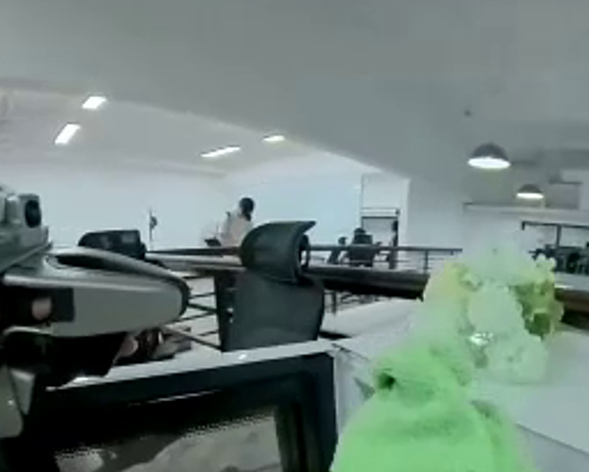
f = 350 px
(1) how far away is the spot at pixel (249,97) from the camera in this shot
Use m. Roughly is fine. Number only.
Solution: 3.9
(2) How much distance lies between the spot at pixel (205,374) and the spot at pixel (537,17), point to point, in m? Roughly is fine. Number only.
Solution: 3.5
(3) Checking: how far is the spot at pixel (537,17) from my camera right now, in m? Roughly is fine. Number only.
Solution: 2.4
